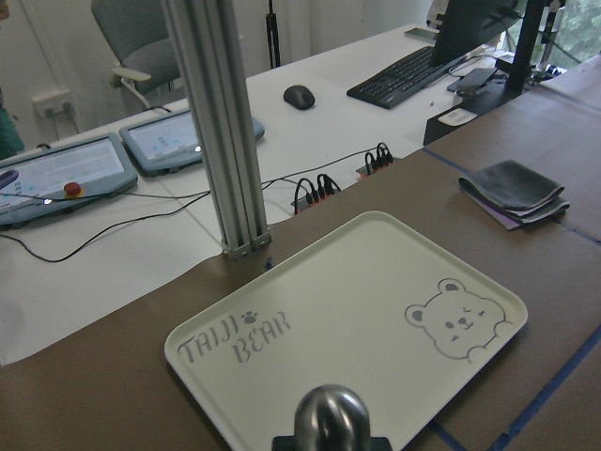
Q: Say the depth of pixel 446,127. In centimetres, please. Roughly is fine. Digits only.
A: 87
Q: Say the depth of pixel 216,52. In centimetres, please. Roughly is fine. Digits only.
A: 43
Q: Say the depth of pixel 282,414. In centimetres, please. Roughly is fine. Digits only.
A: 44
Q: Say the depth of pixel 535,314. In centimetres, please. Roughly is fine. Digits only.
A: 50
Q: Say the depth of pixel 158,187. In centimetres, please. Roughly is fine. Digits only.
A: 81
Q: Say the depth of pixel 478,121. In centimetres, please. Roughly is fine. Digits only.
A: 74
